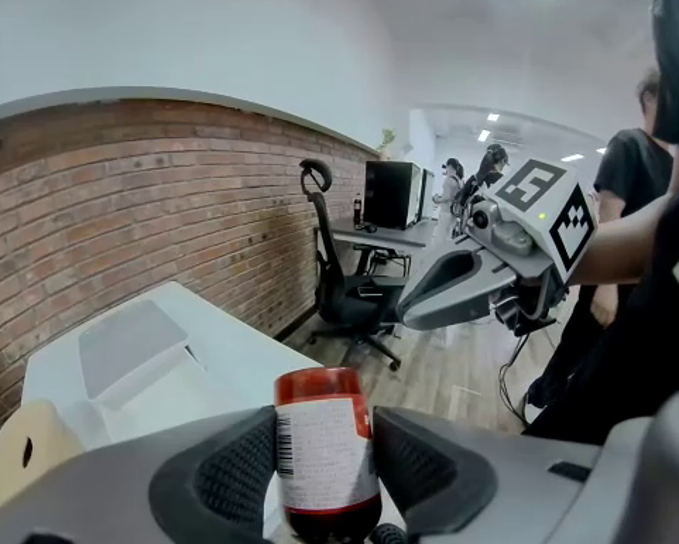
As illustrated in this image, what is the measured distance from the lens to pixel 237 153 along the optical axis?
92.5 centimetres

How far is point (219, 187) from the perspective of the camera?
0.88 m

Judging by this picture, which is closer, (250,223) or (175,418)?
(175,418)

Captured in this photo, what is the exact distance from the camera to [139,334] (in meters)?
0.30

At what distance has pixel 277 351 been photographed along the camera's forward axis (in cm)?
41.2

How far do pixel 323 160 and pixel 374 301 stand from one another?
3.714ft

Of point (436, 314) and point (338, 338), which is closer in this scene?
point (436, 314)

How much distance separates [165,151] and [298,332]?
143.3cm

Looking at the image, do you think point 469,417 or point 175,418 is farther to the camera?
point 469,417

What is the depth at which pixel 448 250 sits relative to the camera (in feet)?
0.70

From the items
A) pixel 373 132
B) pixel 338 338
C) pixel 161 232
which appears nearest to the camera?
pixel 161 232

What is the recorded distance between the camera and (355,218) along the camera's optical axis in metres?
1.77

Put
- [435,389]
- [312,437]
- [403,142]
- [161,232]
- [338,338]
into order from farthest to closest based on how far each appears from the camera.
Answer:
[403,142] → [338,338] → [435,389] → [161,232] → [312,437]

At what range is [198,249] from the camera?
836 mm

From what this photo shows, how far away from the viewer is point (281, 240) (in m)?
1.33

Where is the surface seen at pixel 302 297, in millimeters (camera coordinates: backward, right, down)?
(-1683, -294, 202)

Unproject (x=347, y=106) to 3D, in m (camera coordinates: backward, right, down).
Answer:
(-1.443, 0.083, -1.252)

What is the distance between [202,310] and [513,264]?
0.67 metres

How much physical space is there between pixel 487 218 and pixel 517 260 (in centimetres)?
4.7

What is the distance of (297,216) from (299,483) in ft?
4.82

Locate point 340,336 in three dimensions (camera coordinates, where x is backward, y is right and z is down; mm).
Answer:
(-1608, 15, 506)

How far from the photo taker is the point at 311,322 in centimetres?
174.5

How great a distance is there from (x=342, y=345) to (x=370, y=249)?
0.73m
